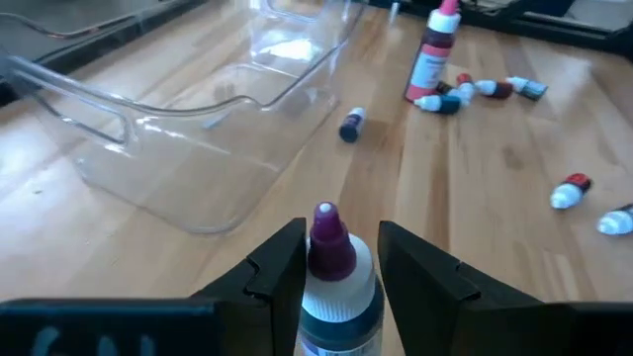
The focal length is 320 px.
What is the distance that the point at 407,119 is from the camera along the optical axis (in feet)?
1.067

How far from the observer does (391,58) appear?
1.370ft

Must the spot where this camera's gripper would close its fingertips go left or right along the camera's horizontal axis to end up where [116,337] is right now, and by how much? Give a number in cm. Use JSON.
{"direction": "left", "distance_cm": 3.2}

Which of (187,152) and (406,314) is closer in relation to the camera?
(406,314)

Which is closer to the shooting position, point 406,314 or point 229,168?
point 406,314

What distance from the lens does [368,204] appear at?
0.242 meters

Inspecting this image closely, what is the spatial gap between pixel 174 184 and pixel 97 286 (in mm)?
83

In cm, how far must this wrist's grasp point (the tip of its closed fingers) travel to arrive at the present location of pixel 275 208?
12.9

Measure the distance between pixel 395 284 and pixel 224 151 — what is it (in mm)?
210

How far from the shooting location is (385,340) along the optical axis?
6.90 inches

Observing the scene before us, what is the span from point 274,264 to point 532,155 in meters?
0.318

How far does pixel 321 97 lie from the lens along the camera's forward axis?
338mm

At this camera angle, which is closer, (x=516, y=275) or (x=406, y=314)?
(x=406, y=314)

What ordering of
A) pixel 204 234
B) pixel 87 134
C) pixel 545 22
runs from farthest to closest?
pixel 545 22, pixel 87 134, pixel 204 234

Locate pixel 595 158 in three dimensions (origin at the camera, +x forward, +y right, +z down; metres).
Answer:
(0.310, 0.271, -0.021)

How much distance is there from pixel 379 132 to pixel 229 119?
0.462 feet

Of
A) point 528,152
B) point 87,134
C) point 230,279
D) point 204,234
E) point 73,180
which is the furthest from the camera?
point 528,152

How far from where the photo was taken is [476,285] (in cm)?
6.5

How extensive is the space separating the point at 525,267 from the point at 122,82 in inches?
15.32

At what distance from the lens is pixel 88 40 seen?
1.226 ft

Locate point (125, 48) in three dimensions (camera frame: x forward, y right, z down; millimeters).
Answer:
(368, -225, -153)

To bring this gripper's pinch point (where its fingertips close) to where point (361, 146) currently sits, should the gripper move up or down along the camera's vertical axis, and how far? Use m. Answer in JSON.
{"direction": "up", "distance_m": 0.049}

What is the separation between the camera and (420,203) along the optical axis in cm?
24.8

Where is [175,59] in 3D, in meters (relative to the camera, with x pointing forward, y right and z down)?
(0.362, -0.163, -0.137)

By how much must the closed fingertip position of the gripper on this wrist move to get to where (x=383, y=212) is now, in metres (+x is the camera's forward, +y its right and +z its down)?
(0.129, 0.038, 0.004)

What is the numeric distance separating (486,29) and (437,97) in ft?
0.983

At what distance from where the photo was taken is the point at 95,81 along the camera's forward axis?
1.043ft
